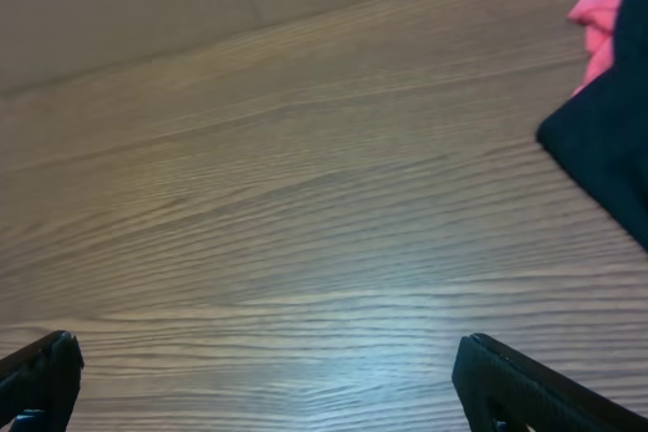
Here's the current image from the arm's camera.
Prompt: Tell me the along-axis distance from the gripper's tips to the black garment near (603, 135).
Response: 25.0 centimeters ahead.

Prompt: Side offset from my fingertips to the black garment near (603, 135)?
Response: 27.2 centimeters to the right to line up with the black garment near (603, 135).

